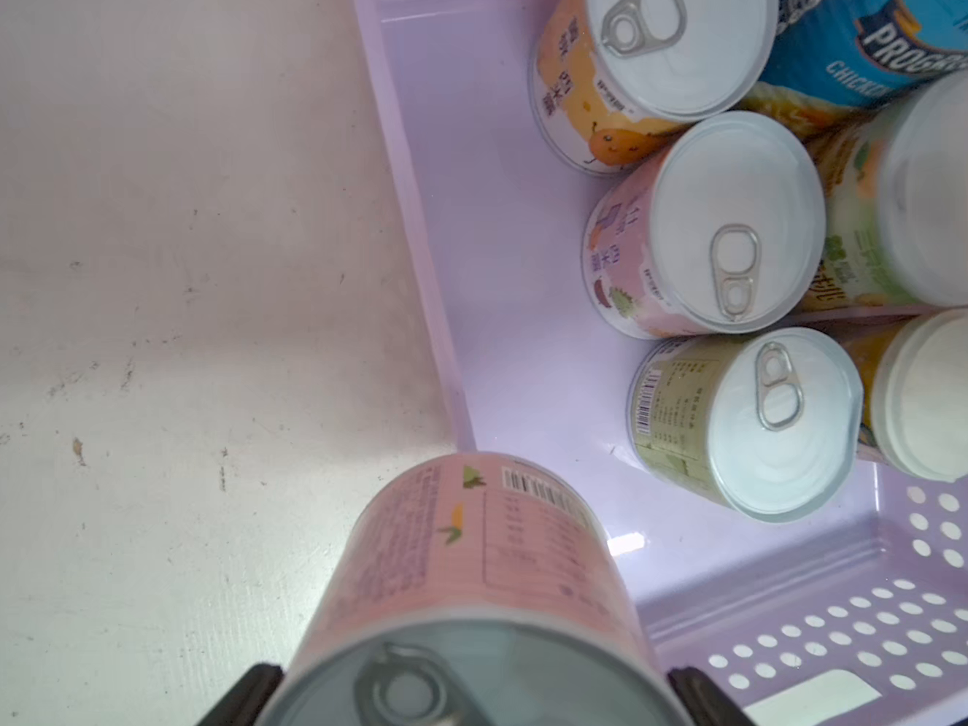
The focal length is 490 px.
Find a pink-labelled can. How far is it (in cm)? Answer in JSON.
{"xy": [705, 235], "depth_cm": 18.4}
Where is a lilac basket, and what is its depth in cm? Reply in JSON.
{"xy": [923, 587], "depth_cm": 26.5}
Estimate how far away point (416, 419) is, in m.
0.23
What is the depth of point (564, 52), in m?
0.19
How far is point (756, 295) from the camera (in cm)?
19.1
